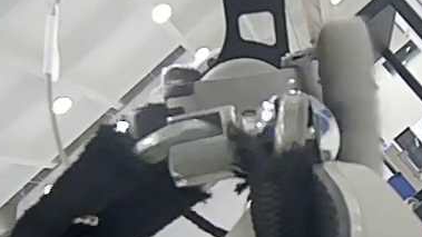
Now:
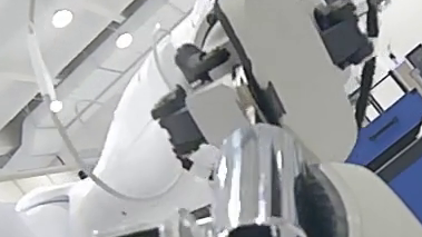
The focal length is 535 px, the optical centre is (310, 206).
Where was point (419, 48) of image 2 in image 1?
[406, 131]
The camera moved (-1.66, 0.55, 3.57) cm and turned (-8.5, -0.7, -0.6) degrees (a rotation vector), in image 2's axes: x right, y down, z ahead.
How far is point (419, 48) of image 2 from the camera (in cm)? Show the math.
Match in image 1: (406, 131)
Lens distortion: small
With the camera's turn undone = (406, 131) rotated by (8.5, 0.7, 0.6) degrees = (417, 49)
Disparity in x = 417 − 419 = -2 px, too small to triangulate
Depth ≈ 491.6 cm
